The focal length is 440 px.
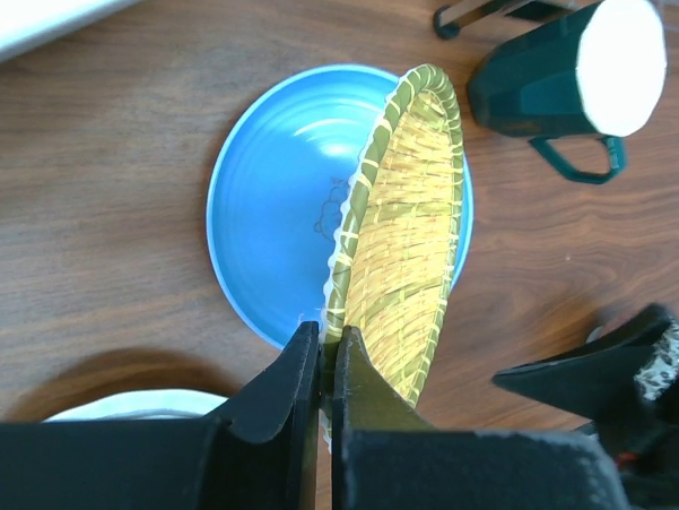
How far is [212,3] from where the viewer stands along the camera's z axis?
0.874 feet

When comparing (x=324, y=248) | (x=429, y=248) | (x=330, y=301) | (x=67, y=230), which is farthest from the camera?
(x=324, y=248)

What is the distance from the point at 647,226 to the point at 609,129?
293 millimetres

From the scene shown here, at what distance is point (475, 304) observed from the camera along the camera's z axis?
39.3 centimetres

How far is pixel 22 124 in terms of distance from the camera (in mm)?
237

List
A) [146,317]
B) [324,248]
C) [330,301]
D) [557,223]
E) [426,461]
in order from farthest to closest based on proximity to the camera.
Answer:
1. [557,223]
2. [324,248]
3. [146,317]
4. [330,301]
5. [426,461]

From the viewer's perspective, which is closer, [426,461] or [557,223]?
[426,461]

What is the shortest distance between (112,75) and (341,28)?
0.149m

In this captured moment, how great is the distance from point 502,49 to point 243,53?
0.185 m

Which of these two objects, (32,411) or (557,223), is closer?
(32,411)

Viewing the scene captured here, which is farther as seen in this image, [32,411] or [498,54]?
[498,54]

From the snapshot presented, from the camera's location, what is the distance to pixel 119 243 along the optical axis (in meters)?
0.264

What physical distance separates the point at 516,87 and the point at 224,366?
0.279m

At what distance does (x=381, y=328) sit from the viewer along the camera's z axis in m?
0.196

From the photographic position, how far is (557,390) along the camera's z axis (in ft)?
1.013

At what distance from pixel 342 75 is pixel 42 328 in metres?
0.237

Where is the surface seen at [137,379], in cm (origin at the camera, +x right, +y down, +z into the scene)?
(-12.7, 7.9, 28.0)

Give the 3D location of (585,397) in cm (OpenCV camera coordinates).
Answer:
(17.6, 10.2, 30.4)

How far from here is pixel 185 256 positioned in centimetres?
28.1

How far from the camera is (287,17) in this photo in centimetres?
28.6

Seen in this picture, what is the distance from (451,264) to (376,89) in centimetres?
14.0

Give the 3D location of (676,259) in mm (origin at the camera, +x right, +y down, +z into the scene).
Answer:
(420, 6, 528)

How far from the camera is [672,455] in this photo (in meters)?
0.231
